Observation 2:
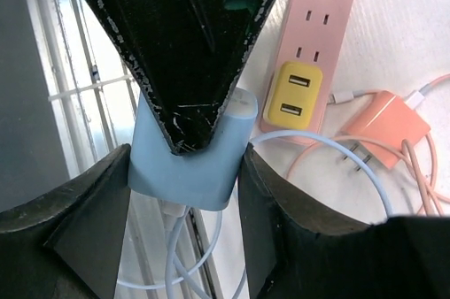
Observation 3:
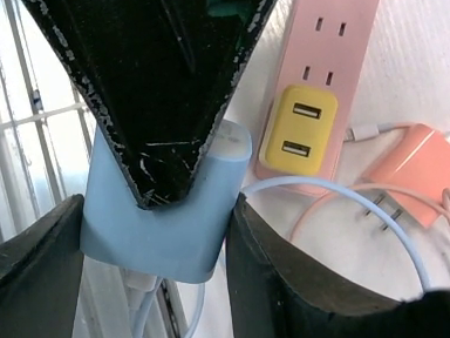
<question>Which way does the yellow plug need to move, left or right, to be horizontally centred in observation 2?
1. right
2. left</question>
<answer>2.</answer>
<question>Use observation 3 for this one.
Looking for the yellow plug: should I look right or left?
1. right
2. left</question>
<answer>1.</answer>
